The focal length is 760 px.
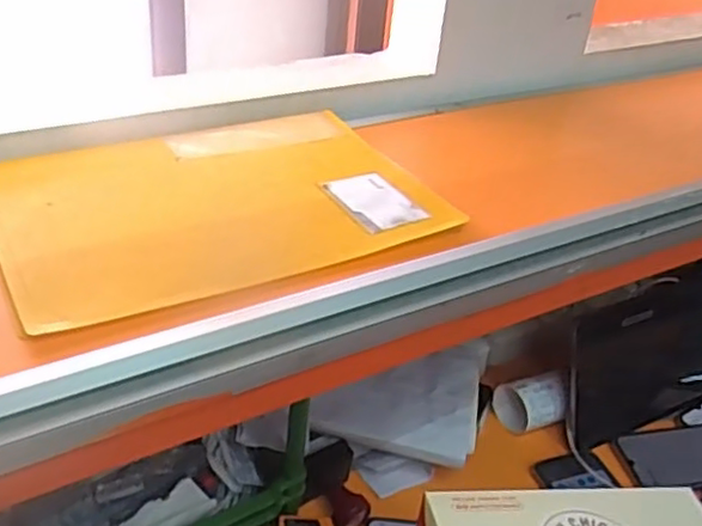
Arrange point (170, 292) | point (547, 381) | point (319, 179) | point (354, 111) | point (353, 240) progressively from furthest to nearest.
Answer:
point (547, 381), point (354, 111), point (319, 179), point (353, 240), point (170, 292)

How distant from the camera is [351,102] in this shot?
0.79 metres

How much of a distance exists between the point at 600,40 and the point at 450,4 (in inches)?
11.21

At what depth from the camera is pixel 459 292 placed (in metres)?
0.55

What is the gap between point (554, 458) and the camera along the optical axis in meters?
0.85

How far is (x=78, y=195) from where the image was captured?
595mm

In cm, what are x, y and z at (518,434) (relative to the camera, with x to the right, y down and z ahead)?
(18.8, 19.3, 85.8)

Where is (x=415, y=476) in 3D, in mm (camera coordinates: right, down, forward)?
(68, 226, 803)

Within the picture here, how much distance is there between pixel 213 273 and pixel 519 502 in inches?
9.97

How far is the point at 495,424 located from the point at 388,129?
1.159 feet

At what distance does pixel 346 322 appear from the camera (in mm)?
505

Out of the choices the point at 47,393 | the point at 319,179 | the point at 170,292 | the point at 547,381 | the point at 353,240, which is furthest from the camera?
the point at 547,381

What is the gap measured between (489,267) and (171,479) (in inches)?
14.07

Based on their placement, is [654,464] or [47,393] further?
[654,464]

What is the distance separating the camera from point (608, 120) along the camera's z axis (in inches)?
33.53

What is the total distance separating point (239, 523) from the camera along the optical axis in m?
0.69

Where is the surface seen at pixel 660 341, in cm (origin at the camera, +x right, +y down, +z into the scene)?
(38.1, 9.6, 94.6)

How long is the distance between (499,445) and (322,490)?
0.686 feet

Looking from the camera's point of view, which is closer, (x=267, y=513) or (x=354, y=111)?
(x=267, y=513)

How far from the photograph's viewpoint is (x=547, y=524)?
0.45 metres

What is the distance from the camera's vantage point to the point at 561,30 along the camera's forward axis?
0.91m

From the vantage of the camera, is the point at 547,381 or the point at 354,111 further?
the point at 547,381

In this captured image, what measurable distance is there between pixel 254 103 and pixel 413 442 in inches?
15.04
